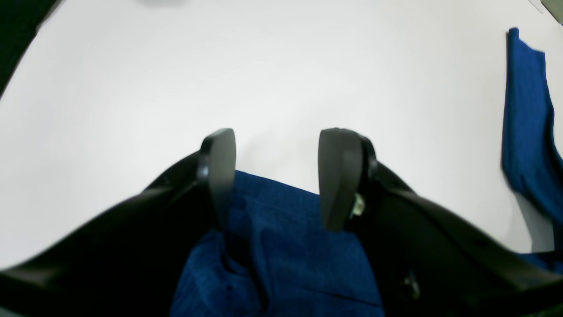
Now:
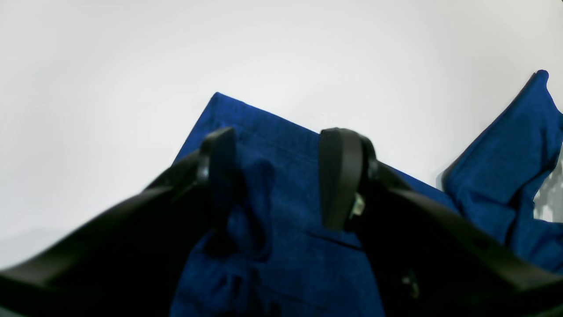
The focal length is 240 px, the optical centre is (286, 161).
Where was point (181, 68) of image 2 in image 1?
[191, 146]
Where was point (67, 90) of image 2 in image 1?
[96, 176]
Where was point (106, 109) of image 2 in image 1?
[128, 190]
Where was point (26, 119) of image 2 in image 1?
[63, 206]
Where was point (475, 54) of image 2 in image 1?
[455, 101]
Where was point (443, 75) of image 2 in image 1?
[425, 124]
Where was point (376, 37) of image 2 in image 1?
[361, 97]
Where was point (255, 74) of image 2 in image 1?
[254, 144]
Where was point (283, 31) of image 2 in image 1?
[277, 103]
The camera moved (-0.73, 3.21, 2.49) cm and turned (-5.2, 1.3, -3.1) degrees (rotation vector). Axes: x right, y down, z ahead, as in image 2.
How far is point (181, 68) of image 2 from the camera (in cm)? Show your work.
Same point in image 1: (191, 146)
Lens distortion: small
Corrected for the turn = (191, 146) rotated by (5.2, -1.3, 3.1) degrees = (185, 118)
Disparity in y = 118 − 68 = 50 px
Pixels from centre = 118 − 161 = -43 px
Depth = (focal length × move down − pixels from centre × move ahead) / disparity = (240 × 3.21 − (-43) × 2.49) / 50 = (770.4 − (-107.07)) / 50 = 877.47 / 50 = 17.5 cm
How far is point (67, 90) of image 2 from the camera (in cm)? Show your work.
Same point in image 1: (96, 176)
Lens distortion: small
Corrected for the turn = (96, 176) rotated by (5.2, -1.3, 3.1) degrees = (87, 144)
Disparity in y = 144 − 90 = 54 px
Pixels from centre = 144 − 161 = -17 px
Depth = (focal length × move down − pixels from centre × move ahead) / disparity = (240 × 3.21 − (-17) × 2.49) / 54 = (770.4 − (-42.33)) / 54 = 812.73 / 54 = 15.1 cm
